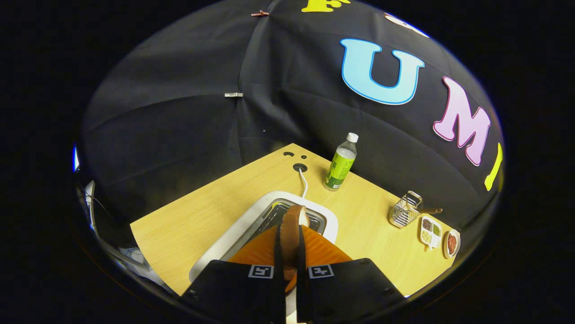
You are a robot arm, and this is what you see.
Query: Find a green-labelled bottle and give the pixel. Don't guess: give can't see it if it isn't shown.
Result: [342, 164]
